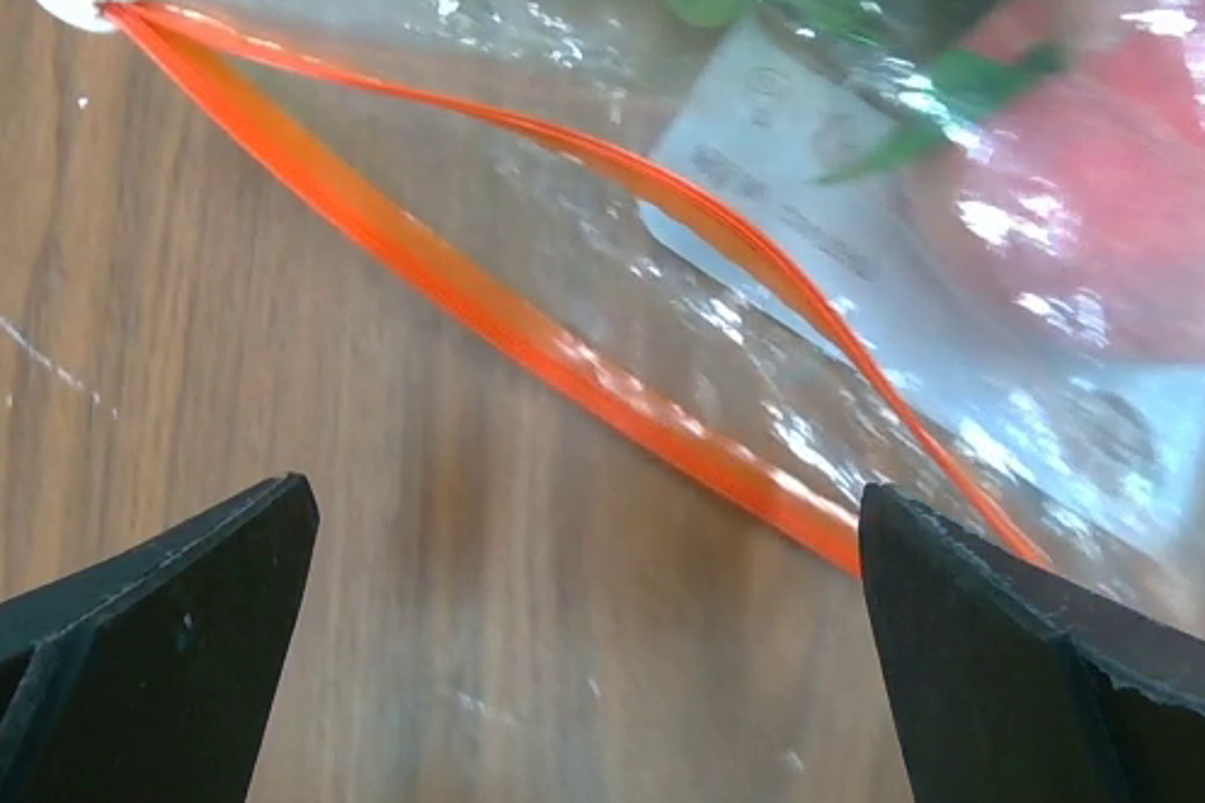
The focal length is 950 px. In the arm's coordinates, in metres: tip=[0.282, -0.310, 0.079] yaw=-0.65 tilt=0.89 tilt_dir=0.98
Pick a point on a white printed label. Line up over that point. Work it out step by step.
White printed label: at (1109, 437)
Going straight down, the gripper lands at: (614, 473)
Gap right in the picture ≈ 0.110 m
Gap up in the picture ≈ 0.008 m
Picture right, in the arm's axes = (cos(yaw), sin(yaw)) = (cos(-0.65), sin(-0.65)) = (0.796, -0.605)
Picture up, in the arm's axes = (-sin(yaw), cos(yaw)) = (0.605, 0.796)
Move = gap right × picture right + gap up × picture up = 0.110 × (0.796, -0.605) + 0.008 × (0.605, 0.796) = (0.092, -0.060) m
New position = tip + move = (0.282, -0.310) + (0.092, -0.060) = (0.374, -0.370) m
Distance to move = √(0.092² + (-0.060)²) = 0.110 m
Lined up to begin with (within 0.02 m)? 0.110 ≥ 0.02, so no
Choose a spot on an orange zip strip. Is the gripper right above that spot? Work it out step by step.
Orange zip strip: at (187, 44)
Going straight down, the gripper lands at: (614, 473)
Gap right in the picture ≈ -0.097 m
Gap up in the picture ≈ 0.095 m
Picture right, in the arm's axes = (cos(yaw), sin(yaw)) = (cos(-0.65), sin(-0.65)) = (0.796, -0.605)
Picture up, in the arm's axes = (-sin(yaw), cos(yaw)) = (0.605, 0.796)
Move = gap right × picture right + gap up × picture up = -0.097 × (0.796, -0.605) + 0.095 × (0.605, 0.796) = (-0.020, 0.134) m
New position = tip + move = (0.282, -0.310) + (-0.020, 0.134) = (0.262, -0.176) m
Distance to move = √((-0.020)² + 0.134²) = 0.135 m
Lined up (within 0.02 m)? 0.135 ≥ 0.02, so no
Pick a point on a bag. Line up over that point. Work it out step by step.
Bag: at (924, 105)
Going straight down, the gripper lands at: (614, 473)
Gap right in the picture ≈ 0.069 m
Gap up in the picture ≈ 0.081 m
Picture right, in the arm's axes = (cos(yaw), sin(yaw)) = (cos(-0.65), sin(-0.65)) = (0.796, -0.605)
Picture up, in the arm's axes = (-sin(yaw), cos(yaw)) = (0.605, 0.796)
Move = gap right × picture right + gap up × picture up = 0.069 × (0.796, -0.605) + 0.081 × (0.605, 0.796) = (0.104, 0.023) m
New position = tip + move = (0.282, -0.310) + (0.104, 0.023) = (0.386, -0.287) m
Distance to move = √(0.104² + 0.023²) = 0.107 m
Lined up to begin with (within 0.02 m)? 0.107 ≥ 0.02, so no
